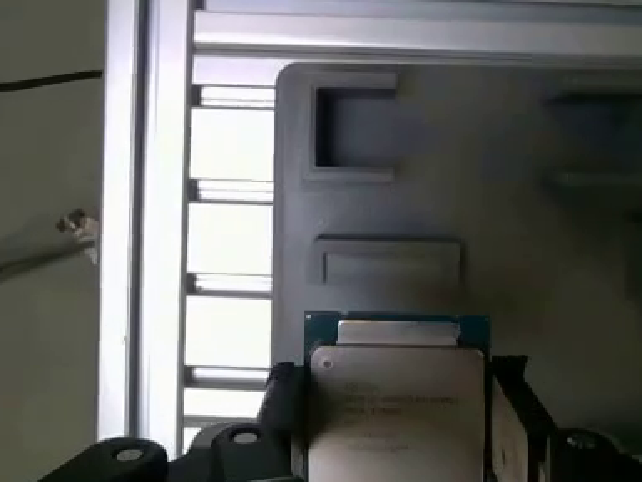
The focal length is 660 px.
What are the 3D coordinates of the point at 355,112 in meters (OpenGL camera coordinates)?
(0.014, 0.052, -0.266)

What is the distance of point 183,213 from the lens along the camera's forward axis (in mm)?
281

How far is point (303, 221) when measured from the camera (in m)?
0.271

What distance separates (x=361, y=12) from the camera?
26.7 centimetres

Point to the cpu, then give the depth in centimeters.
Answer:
(397, 420), 16.0 centimeters

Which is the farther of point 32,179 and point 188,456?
point 32,179

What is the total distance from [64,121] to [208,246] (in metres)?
0.918

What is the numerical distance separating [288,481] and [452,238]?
181 mm

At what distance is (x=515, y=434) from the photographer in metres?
0.134

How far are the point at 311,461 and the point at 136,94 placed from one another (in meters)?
0.178

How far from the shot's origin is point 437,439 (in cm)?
16.0

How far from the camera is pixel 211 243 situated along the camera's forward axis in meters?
0.282

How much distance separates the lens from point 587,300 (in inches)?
10.60

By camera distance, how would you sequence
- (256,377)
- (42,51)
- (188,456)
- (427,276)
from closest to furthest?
(188,456) → (427,276) → (256,377) → (42,51)

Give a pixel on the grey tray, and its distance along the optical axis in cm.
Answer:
(577, 263), 26.8 cm

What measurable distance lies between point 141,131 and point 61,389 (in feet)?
3.226

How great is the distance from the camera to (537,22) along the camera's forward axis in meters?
0.264

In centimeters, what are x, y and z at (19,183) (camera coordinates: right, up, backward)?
(-50.2, 9.7, -111.0)

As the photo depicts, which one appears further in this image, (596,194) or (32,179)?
(32,179)
